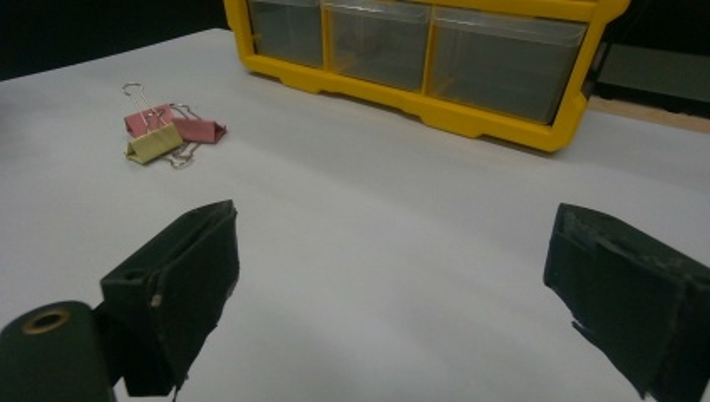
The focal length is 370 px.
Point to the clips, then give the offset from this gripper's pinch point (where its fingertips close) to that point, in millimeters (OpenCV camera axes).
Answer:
(168,134), offset (-175, -65, 211)

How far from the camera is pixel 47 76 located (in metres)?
0.492

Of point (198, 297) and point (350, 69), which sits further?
point (350, 69)

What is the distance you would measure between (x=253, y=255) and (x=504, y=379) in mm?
156

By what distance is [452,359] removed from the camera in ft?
0.581

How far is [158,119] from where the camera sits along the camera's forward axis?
1.134ft

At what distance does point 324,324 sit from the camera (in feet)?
0.635

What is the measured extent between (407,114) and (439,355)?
261mm

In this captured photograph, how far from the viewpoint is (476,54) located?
1.018 feet

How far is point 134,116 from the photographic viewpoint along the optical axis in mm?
345

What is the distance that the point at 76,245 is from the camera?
243 millimetres

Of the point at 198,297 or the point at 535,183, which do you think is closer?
the point at 198,297

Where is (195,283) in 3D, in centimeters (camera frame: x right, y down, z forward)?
(-3.1, 1.6, 7.1)

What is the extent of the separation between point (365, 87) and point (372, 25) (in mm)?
61

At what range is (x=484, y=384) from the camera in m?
0.167

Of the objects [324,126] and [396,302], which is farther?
[324,126]

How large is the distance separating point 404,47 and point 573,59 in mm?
144

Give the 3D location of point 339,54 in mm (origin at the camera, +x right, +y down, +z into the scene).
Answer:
(-17, -158, 394)
